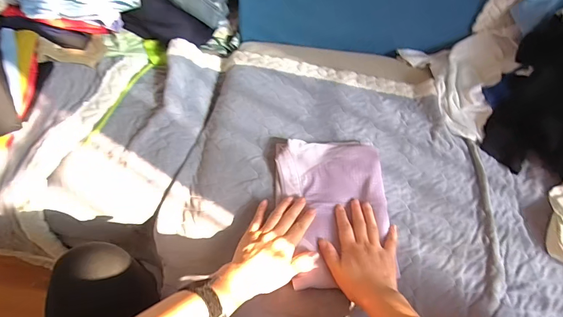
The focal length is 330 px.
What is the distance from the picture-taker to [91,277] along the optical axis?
0.404 m

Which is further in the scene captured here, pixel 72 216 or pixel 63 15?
pixel 63 15

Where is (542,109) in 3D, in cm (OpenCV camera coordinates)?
(51.6, -9.6, 65.3)

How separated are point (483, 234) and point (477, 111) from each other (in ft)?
0.922

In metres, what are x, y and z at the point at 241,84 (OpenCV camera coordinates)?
(-0.088, -0.161, 0.721)

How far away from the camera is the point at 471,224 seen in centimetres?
58.7

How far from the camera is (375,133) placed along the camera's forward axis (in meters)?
0.681

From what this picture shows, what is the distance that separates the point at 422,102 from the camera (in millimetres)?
732

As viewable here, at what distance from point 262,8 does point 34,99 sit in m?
0.531

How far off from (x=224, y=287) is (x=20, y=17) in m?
0.712

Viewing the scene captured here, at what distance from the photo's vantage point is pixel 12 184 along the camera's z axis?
0.582 metres

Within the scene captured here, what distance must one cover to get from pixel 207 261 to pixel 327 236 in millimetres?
197

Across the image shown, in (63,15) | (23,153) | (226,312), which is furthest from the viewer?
(63,15)

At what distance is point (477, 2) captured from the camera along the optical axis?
28.75 inches

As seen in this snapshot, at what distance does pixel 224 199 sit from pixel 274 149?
0.133 meters

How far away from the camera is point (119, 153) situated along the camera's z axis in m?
0.628

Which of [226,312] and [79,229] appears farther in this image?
[79,229]

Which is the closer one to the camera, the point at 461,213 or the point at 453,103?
the point at 461,213

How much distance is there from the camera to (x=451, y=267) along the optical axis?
539 mm

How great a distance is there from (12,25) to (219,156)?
512mm

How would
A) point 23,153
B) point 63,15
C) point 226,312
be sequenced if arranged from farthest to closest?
point 63,15
point 23,153
point 226,312

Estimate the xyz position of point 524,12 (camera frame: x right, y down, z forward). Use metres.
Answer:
(0.508, -0.307, 0.692)

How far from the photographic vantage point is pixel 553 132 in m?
0.644
